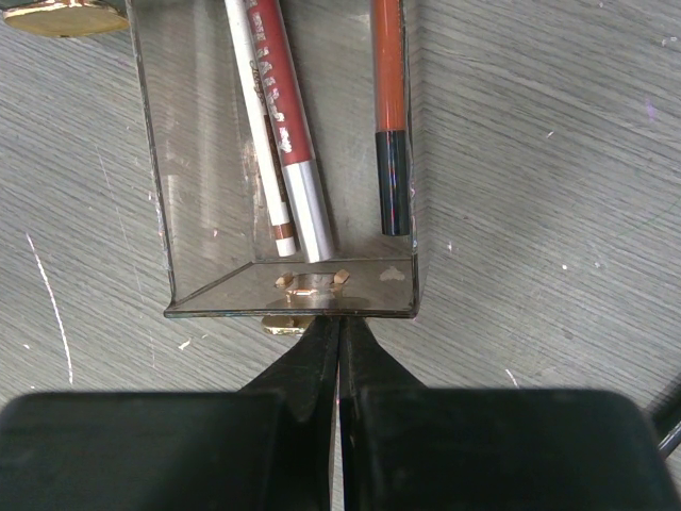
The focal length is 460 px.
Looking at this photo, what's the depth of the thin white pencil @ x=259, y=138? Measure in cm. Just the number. 18.2
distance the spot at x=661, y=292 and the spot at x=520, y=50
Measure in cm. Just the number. 10.5
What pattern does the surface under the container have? Streaky wood grain
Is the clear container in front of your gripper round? No, the clear container is rectangular.
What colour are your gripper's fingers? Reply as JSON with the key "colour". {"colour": "black"}
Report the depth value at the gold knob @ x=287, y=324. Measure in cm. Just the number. 15.1
